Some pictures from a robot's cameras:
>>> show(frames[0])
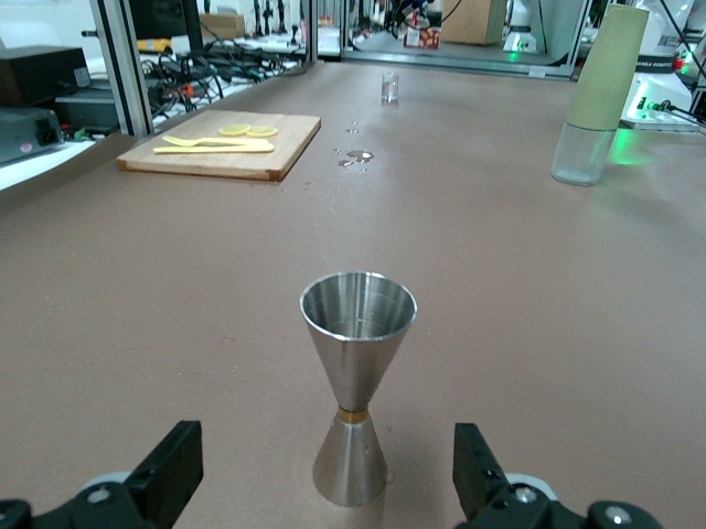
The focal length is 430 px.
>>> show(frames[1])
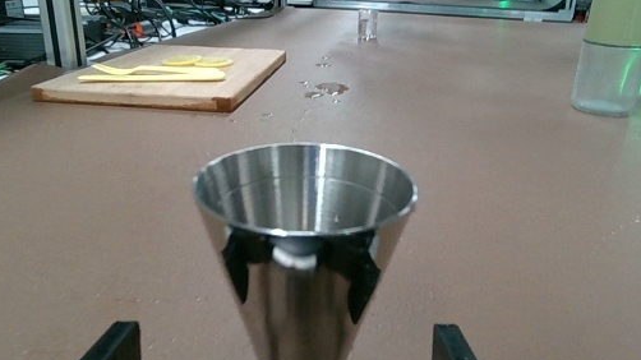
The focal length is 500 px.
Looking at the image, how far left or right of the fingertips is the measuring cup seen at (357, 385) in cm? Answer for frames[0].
right by 1.1
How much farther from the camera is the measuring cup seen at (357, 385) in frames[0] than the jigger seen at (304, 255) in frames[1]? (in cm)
9.2
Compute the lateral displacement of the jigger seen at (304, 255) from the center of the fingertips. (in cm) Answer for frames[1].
right by 0.8
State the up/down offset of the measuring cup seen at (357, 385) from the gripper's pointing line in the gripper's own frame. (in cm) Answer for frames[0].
up by 1.2
